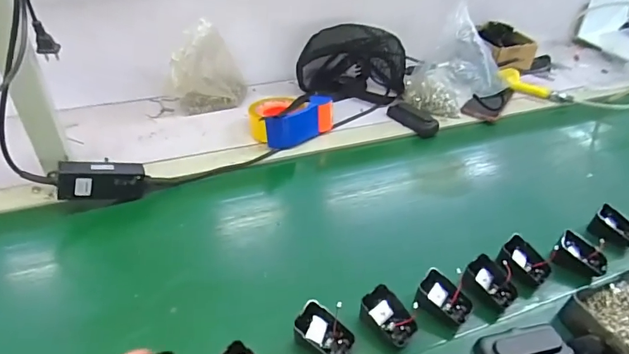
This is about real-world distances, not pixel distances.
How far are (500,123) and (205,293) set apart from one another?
2.349 feet

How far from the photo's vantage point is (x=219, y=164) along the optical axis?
29.13 inches

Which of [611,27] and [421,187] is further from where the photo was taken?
[611,27]

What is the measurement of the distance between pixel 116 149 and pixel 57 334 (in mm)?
322

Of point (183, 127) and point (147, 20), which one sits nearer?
point (183, 127)

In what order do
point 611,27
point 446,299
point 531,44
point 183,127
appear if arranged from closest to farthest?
point 446,299
point 183,127
point 531,44
point 611,27

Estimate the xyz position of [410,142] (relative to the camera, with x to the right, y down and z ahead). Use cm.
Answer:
(19.2, -6.9, 86.1)

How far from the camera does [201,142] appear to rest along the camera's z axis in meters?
0.80

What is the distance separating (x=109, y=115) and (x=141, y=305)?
47.8 centimetres

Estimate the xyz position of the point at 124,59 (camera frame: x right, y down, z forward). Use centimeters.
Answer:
(-47.3, -29.3, 107.0)

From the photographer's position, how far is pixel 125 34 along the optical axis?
1050 millimetres

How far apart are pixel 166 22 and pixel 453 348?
1046 mm

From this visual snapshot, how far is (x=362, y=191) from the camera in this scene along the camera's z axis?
0.76 m

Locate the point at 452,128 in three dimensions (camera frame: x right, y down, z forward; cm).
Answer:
(29.7, -10.4, 92.1)

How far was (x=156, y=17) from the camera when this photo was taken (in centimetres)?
110.7

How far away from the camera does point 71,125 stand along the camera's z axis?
0.82 metres

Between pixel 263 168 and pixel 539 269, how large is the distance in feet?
1.54

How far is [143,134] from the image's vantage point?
0.82 meters

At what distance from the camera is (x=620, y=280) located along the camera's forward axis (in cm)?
55.7

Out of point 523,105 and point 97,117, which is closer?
point 97,117

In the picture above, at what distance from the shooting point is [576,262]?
2.052 ft

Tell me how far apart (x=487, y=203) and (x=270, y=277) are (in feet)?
1.29

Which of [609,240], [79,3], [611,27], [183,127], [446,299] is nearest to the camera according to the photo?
[446,299]
